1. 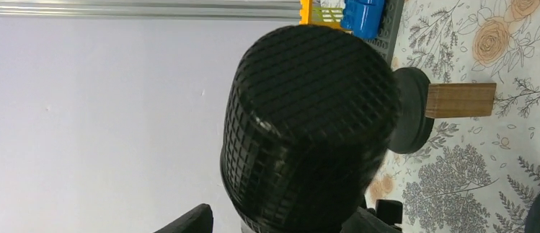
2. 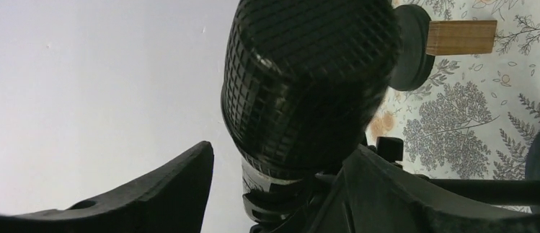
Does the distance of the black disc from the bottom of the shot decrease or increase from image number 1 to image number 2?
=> increase
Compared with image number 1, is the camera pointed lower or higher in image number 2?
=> lower
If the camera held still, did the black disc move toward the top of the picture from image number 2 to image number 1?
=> no
